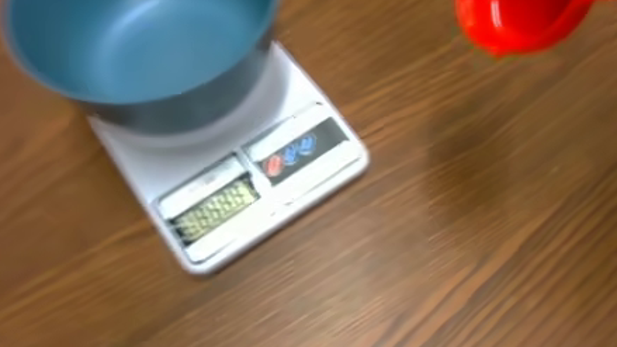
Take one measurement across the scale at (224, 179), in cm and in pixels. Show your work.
Actual size ≈ 15.3 cm
Opposite edges: (141, 201), (318, 87)
Apparent size = √((318 − 141)² + (201 − 87)²) = 211 px
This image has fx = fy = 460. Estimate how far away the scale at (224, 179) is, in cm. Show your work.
Depth = focal length × actual size / apparent size = 460 × 15.3 / 211 = 33.4 cm
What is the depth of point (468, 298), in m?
0.31
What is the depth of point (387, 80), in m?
0.38
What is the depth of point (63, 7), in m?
0.30
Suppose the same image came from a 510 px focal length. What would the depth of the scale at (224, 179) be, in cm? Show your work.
Depth = focal length × actual size / apparent size = 510 × 15.3 / 211 = 37.0 cm
